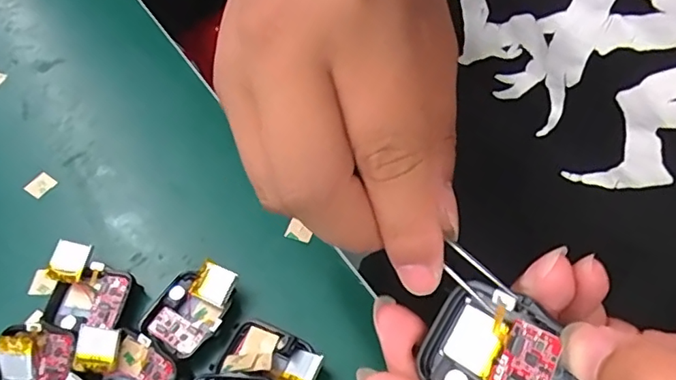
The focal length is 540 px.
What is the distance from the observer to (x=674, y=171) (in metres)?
0.19

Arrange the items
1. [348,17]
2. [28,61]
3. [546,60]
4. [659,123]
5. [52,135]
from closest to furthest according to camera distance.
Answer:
[348,17] < [659,123] < [546,60] < [52,135] < [28,61]

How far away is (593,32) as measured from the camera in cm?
19.5

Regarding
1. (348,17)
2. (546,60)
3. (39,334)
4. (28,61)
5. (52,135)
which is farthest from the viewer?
(28,61)

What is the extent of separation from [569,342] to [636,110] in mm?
95

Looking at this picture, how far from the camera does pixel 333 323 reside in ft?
0.95

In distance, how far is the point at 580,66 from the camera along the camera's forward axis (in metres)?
0.21

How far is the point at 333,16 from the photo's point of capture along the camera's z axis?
0.14 meters

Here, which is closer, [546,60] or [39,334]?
[546,60]

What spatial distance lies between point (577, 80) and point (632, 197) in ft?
0.17

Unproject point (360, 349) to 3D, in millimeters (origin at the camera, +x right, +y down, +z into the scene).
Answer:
(12, 81, 277)

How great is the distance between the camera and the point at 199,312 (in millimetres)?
288

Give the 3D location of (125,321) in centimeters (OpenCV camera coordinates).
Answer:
(-11.1, 6.8, 28.4)

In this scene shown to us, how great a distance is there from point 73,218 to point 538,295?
278 mm

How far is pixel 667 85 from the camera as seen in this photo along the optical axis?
18.1cm

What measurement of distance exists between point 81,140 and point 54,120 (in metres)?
0.03

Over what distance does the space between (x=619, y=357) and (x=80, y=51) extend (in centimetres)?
43.1

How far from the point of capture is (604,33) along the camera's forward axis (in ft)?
0.63

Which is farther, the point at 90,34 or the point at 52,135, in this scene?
the point at 90,34

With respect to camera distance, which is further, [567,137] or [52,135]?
[52,135]

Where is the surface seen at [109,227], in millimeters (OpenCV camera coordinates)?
(-137, 23, 325)

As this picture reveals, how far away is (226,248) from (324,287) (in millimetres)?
62

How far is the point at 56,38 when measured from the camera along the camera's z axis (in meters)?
0.44
